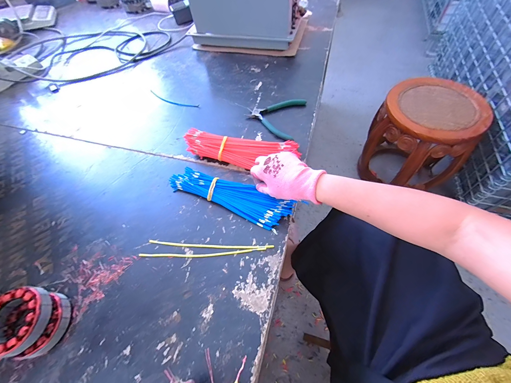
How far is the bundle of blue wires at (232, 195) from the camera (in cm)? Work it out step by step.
Edges: (174, 174), (286, 216)
True size across the line of sight: about 23.7 cm
Size in pixels = sqrt((286 - 174)^2 + (216 - 174)^2) = 120 px
Focal length: about 230 px
Distance = focal length * true size / size in pixels = 230 * 23.7 / 120 = 45.4 cm
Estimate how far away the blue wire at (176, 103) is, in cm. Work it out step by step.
Edges: (150, 91), (199, 107)
True size across the line of sight: about 14.3 cm
Size in pixels = sqrt((199 - 150)^2 + (107 - 91)^2) = 52 px
Distance = focal length * true size / size in pixels = 230 * 14.3 / 52 = 63.2 cm
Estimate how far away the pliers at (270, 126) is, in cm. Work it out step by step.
Edges: (250, 117), (306, 101)
True size across the line of sight: about 14.4 cm
Size in pixels = sqrt((306 - 250)^2 + (117 - 101)^2) = 58 px
Distance = focal length * true size / size in pixels = 230 * 14.4 / 58 = 57.1 cm
